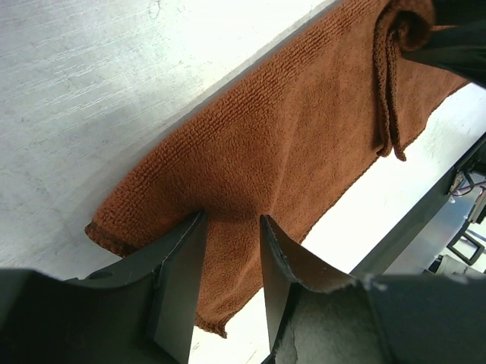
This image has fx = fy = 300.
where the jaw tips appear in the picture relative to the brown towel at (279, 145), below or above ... below
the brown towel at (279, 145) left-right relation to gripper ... right
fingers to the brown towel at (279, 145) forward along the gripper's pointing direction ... 33 mm
